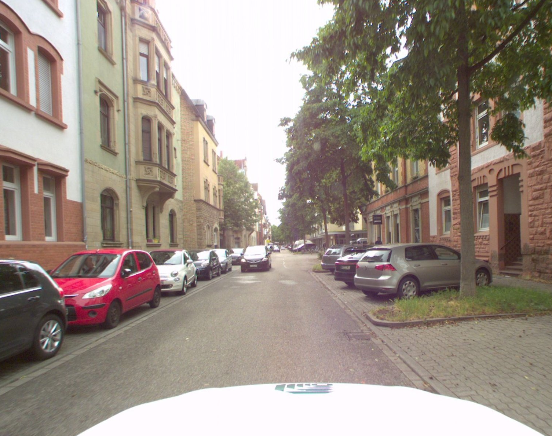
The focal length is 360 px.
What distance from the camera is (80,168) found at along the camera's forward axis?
12515 millimetres

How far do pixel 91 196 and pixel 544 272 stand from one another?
1525cm

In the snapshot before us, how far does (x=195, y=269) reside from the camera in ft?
46.2

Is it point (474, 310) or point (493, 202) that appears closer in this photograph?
point (474, 310)

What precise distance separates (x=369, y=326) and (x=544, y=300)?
3571 mm

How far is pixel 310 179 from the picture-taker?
2135 centimetres

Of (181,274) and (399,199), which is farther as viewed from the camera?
(399,199)

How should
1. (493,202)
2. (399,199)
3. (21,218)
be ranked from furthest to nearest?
(399,199)
(493,202)
(21,218)

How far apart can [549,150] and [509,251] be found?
4.13 m

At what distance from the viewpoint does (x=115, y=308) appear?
7.15m

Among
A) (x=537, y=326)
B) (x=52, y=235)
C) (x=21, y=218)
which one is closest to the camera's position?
(x=537, y=326)

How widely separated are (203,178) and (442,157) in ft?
80.1

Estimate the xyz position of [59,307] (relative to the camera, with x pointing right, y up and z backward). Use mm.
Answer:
(-3306, -1384, -5611)

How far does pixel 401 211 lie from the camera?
78.9 ft

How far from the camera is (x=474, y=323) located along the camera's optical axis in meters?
5.86

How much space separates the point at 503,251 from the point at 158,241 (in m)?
16.1

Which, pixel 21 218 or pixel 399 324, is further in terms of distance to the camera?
pixel 21 218

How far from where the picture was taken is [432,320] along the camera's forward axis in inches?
245

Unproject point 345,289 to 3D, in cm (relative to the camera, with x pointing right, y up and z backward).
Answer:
(233, -236, -1158)

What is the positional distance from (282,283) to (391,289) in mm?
6352

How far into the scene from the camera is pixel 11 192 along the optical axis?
9.96 m

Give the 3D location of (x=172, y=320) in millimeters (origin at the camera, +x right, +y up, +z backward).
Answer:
(-2178, -2163, -7577)

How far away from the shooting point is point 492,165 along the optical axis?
1325cm
